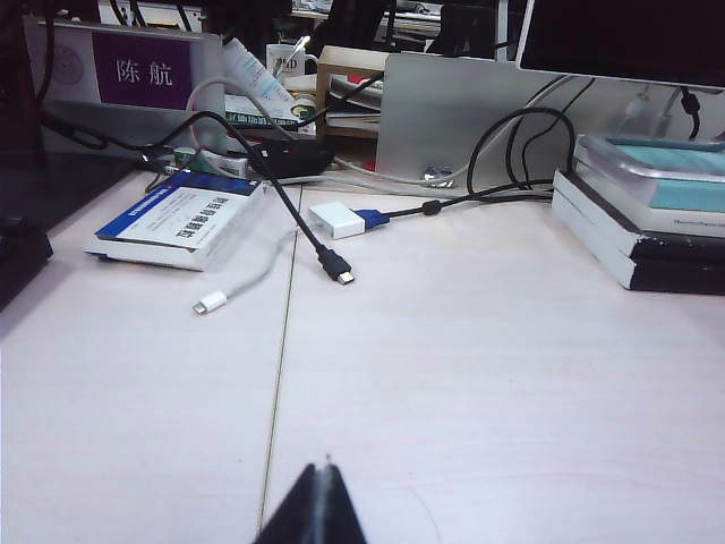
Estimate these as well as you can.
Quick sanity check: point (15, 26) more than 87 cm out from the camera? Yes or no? No
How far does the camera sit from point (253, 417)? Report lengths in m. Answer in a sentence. The camera is separated from point (253, 417) by 0.303 m.
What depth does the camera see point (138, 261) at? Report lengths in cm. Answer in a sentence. The distance from the camera to point (138, 261) is 43.7 cm.
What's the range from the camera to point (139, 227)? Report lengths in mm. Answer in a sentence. The distance from the camera to point (139, 227) is 457 mm.
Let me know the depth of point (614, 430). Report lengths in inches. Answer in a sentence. The depth of point (614, 430) is 12.5 in.
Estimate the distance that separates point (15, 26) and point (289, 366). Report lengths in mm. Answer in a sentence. Taking depth into account, point (15, 26) and point (289, 366) are 510 mm apart.
